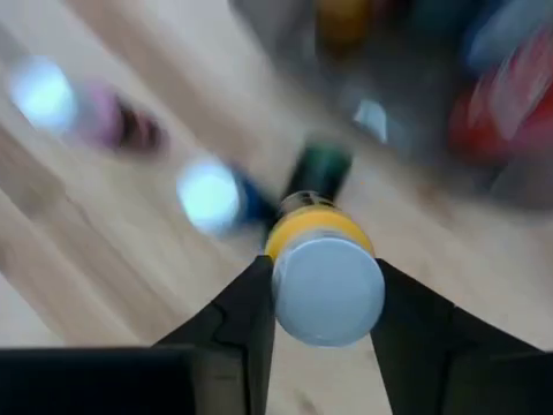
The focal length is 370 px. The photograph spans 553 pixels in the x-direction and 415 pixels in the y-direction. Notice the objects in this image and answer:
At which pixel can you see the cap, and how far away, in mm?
(326, 288), 88 mm

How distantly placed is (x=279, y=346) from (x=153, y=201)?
134 mm

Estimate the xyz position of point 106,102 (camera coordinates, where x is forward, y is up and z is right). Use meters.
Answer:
(0.198, 0.055, -0.088)

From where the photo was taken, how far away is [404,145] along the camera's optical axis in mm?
247

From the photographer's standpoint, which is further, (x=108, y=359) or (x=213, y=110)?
(x=213, y=110)

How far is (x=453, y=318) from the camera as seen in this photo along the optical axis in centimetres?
6.8

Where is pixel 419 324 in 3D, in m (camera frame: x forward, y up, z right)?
(0.068, -0.022, 0.026)

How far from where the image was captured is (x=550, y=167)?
234 millimetres

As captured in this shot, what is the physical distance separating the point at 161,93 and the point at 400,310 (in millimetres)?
245

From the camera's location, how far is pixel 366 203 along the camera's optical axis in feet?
0.82

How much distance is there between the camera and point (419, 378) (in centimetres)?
6.9

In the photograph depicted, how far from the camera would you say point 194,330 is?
0.07 metres

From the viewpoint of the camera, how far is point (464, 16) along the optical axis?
7.92 inches

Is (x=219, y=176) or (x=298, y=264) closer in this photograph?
(x=298, y=264)

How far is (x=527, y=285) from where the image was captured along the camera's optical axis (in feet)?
0.77

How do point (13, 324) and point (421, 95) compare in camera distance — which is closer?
point (421, 95)

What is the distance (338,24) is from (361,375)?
0.22 m

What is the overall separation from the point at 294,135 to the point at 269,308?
0.619ft
